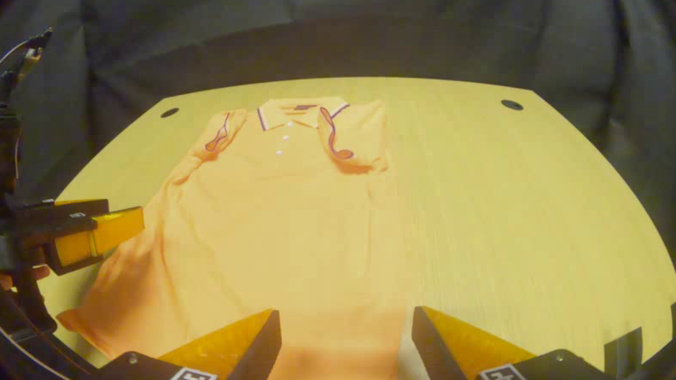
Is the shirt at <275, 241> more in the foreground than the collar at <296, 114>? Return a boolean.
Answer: True
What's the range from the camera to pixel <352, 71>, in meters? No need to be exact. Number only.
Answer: 0.62
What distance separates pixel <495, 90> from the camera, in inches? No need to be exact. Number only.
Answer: 22
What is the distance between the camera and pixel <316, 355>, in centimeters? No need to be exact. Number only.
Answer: 18
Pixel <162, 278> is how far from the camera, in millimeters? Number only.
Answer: 230
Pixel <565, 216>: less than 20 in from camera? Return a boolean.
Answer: True
